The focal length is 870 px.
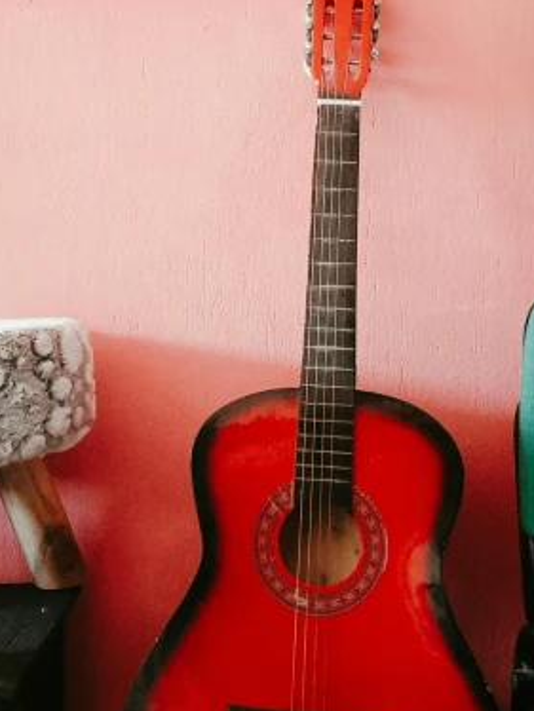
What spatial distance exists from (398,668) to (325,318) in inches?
17.7

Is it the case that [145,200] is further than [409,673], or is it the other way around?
[145,200]

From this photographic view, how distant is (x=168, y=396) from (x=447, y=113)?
0.64m

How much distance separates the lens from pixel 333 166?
123 cm

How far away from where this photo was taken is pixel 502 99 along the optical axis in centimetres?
136

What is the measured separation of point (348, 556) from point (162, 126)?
2.31ft

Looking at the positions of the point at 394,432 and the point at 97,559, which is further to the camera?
the point at 97,559

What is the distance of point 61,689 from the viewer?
1.36m

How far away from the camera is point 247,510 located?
1.20 metres

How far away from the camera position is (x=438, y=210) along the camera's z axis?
1373mm

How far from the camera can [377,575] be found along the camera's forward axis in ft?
3.87

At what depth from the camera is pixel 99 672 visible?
4.71 ft

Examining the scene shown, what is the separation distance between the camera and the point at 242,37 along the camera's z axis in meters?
1.34

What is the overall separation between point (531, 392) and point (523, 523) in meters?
0.17

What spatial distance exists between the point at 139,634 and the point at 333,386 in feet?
1.76

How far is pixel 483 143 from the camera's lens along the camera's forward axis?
4.48 feet

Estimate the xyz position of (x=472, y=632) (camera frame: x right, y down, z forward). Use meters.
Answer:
(0.32, 0.43, 1.43)

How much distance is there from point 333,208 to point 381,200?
18 cm

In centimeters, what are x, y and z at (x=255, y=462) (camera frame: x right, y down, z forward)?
(-2, 14, 121)

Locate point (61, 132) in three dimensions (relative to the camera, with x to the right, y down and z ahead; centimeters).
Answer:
(-33, -36, 136)
